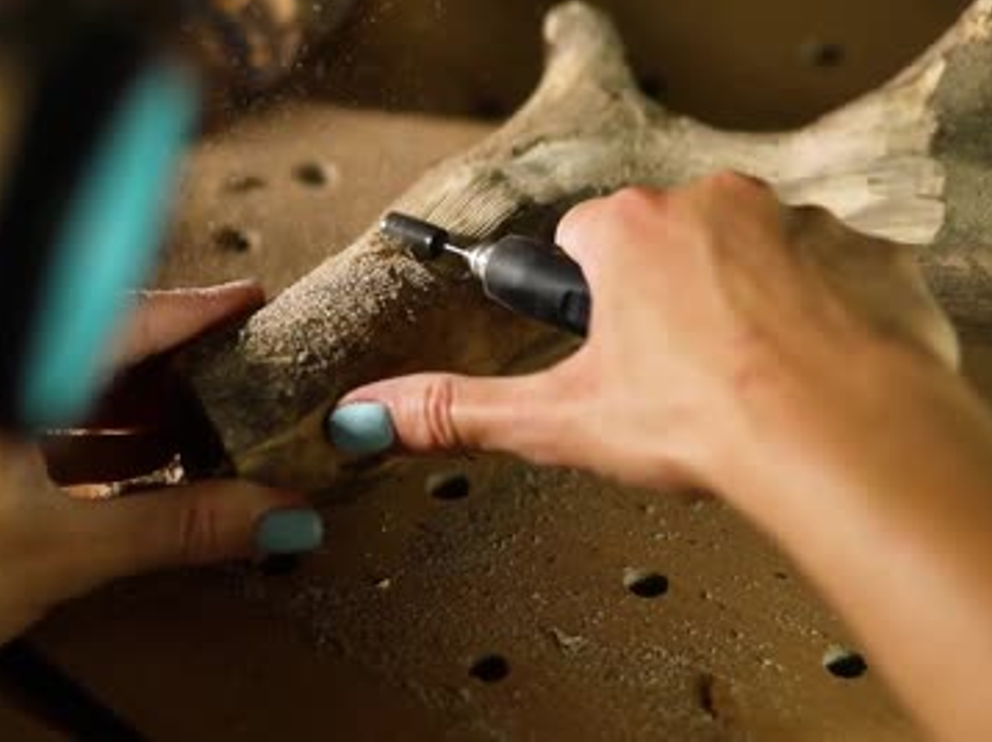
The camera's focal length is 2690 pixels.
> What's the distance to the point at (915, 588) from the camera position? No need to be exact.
58 cm.
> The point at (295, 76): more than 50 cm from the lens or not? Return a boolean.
True
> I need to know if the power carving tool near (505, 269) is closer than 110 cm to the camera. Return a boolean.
True
